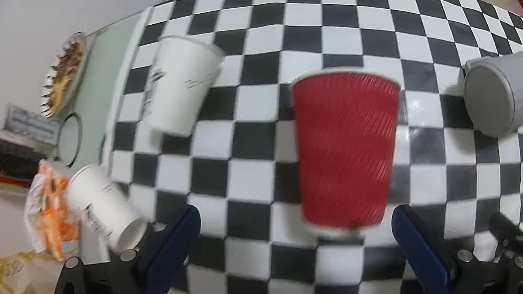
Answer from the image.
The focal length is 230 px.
### If the image is split into two equal columns numbered 0 and 1 from the right, which holds the red ribbed paper cup at [345, 151], column 1 or column 0?
Options: column 1 | column 0
column 0

### Is a left pan the correct fix for the red ribbed paper cup at [345, 151] being off-centre?
Options: no | yes
no

